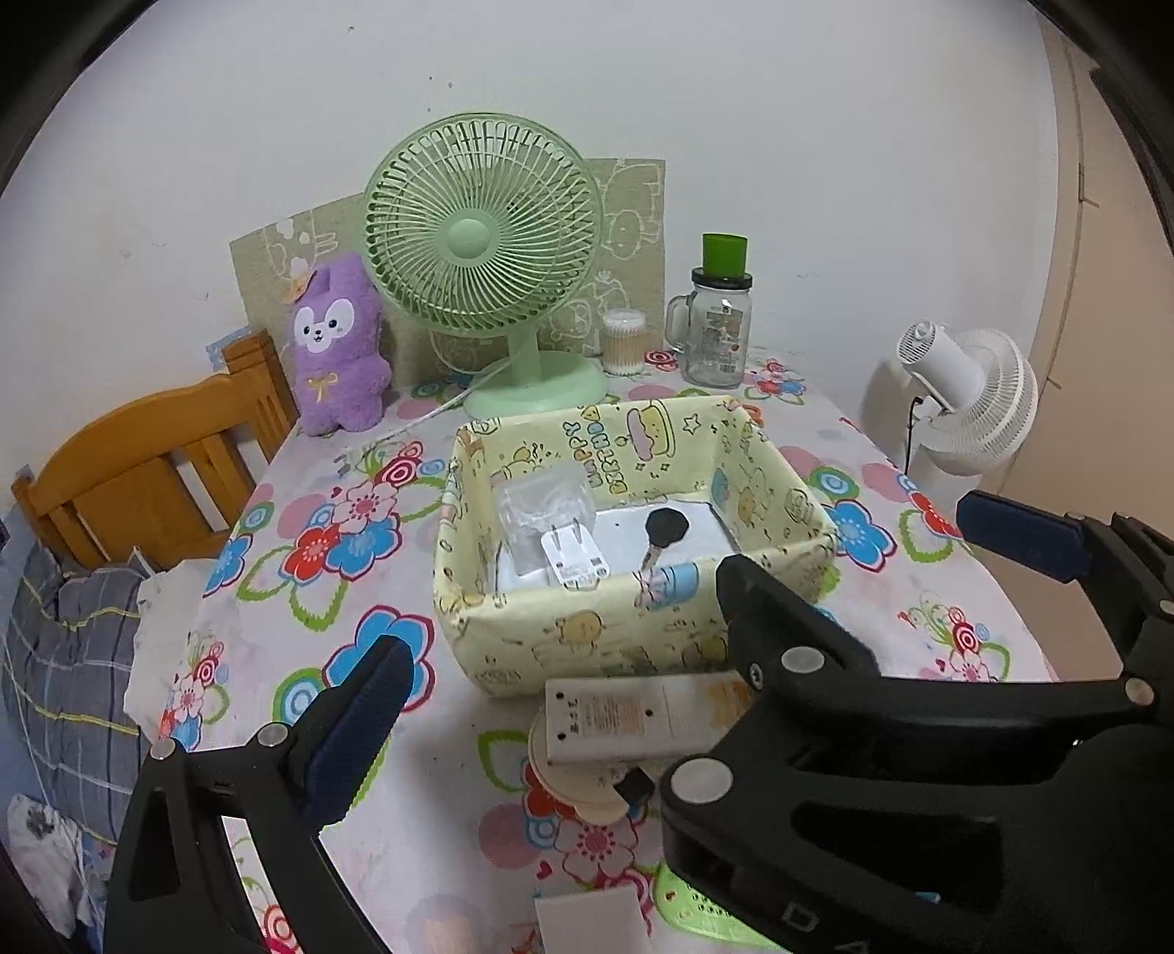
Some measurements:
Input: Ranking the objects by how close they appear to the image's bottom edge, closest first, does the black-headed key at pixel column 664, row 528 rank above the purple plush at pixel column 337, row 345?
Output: yes
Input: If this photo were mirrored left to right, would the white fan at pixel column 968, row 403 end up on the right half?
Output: no
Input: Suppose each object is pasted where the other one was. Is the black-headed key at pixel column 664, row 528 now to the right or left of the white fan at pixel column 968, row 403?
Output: right
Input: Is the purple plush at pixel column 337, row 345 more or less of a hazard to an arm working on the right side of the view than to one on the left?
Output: less
